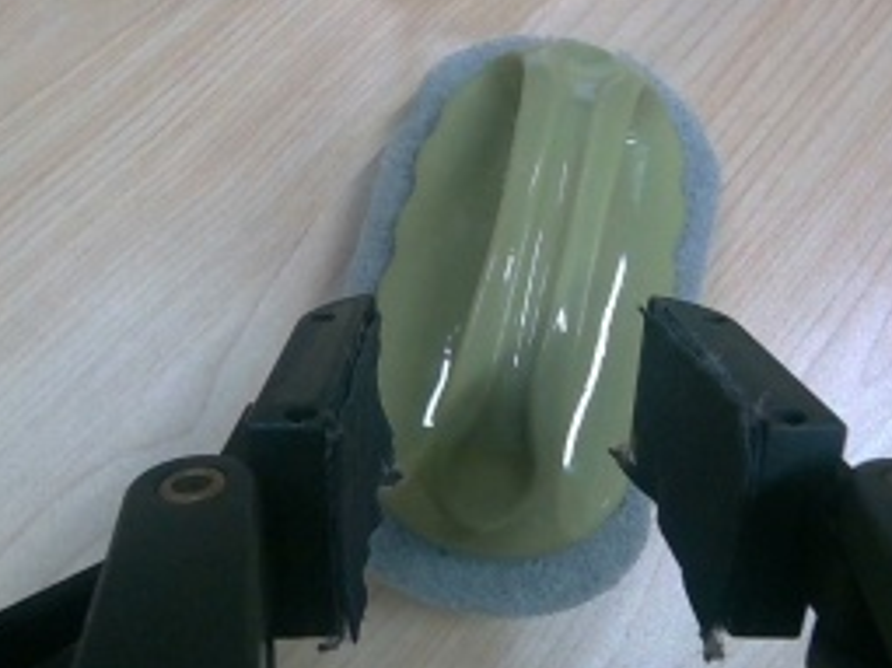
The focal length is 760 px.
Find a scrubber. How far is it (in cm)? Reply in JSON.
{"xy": [547, 187], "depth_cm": 15.4}
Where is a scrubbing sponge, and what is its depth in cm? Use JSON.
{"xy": [487, 585], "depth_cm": 15.6}
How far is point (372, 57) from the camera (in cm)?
21.0
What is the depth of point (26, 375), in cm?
18.8
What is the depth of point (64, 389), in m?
0.187
